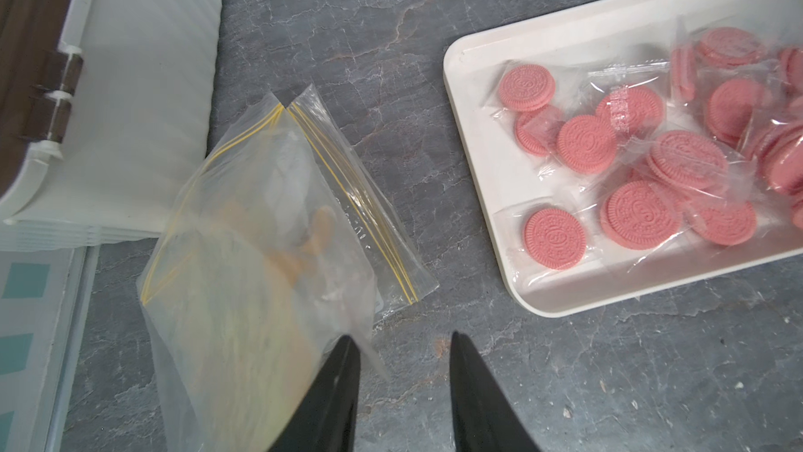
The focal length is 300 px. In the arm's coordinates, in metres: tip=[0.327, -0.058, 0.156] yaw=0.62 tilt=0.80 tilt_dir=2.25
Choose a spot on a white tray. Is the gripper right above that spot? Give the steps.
White tray: at (581, 34)
Spot straight below the gripper: (414, 318)
Gap right in the picture ≈ 0.159 m
Gap up in the picture ≈ 0.227 m
Picture right, in the arm's axes = (cos(yaw), sin(yaw)) = (cos(0.62), sin(0.62)) = (0.814, 0.581)
Picture up, in the arm's axes = (-sin(yaw), cos(yaw)) = (-0.581, 0.814)
Move = gap right · picture right + gap up · picture up = 0.159 · (0.814, 0.581) + 0.227 · (-0.581, 0.814) = (-0.002, 0.277) m
Target = tip + move = (0.327, -0.058) + (-0.002, 0.277) = (0.325, 0.219) m
Distance to move = √((-0.002)² + 0.277²) = 0.277 m
Lined up (within 0.02 m)? 0.277 ≥ 0.02, so no
